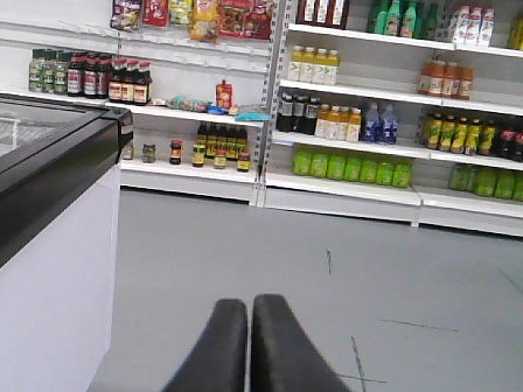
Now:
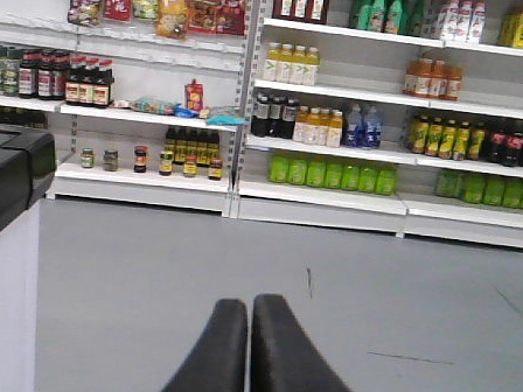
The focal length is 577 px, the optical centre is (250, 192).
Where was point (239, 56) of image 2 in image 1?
[266, 58]
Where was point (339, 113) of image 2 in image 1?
[357, 111]
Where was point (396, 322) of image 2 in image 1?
[406, 296]
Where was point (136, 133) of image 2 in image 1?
[171, 129]
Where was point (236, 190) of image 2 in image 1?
[262, 181]
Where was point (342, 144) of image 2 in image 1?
[361, 139]
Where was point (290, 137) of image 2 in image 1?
[312, 132]
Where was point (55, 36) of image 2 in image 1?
[99, 41]
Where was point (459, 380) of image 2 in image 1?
[460, 343]
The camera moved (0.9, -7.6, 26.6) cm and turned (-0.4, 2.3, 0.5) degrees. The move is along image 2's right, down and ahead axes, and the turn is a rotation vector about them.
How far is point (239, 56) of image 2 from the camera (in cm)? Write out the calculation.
Match in image 1: (266, 58)
Lens distortion: small
With the camera's turn undone = (266, 58) rotated by (0.4, -2.3, -0.5) degrees = (242, 54)
Parallax in x = 242 − 239 = 3 px, too small to triangulate
Depth ≈ 312.9 cm
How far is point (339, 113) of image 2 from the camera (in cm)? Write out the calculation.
Match in image 1: (357, 111)
Lens distortion: small
With the camera's turn undone = (357, 111) rotated by (0.4, -2.3, -0.5) degrees = (333, 107)
Parallax in x = 333 − 339 = -6 px, too small to triangulate
Depth ≈ 295.6 cm
